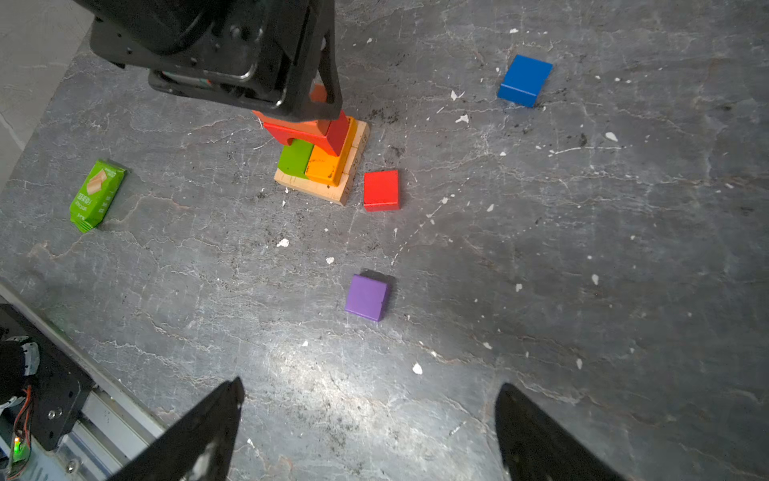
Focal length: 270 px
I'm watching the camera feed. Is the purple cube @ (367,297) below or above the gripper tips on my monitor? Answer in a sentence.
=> The purple cube @ (367,297) appears above the gripper tips in the photo.
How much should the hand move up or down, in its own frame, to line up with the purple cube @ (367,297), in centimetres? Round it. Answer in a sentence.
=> In gripper coordinates, the vertical correction needed to align with the purple cube @ (367,297) is 5 cm down.
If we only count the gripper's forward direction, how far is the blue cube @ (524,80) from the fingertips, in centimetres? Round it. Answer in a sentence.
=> That'd be 19 cm.
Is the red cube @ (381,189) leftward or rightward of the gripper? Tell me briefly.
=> Right.
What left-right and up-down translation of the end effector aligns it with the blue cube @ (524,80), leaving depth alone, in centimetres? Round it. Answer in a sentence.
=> It needs 13 cm to the right and 10 cm up.
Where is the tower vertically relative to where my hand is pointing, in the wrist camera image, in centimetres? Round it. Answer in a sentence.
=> It's 4 cm up.
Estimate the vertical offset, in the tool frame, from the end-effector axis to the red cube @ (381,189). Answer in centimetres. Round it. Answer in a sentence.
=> The TCP, moving up or down in the gripper's own frame to center on the red cube @ (381,189), needs to go 2 cm up.
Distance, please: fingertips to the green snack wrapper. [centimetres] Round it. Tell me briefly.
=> 41 cm, roughly.
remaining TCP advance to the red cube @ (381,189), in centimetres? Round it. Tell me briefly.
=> About 16 cm, forward only.
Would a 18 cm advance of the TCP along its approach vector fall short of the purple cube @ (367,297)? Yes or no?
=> No.
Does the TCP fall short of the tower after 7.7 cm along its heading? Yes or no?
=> Yes.
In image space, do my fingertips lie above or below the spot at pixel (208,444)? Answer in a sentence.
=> In the 2D image, the fingertips are above the spot at pixel (208,444).
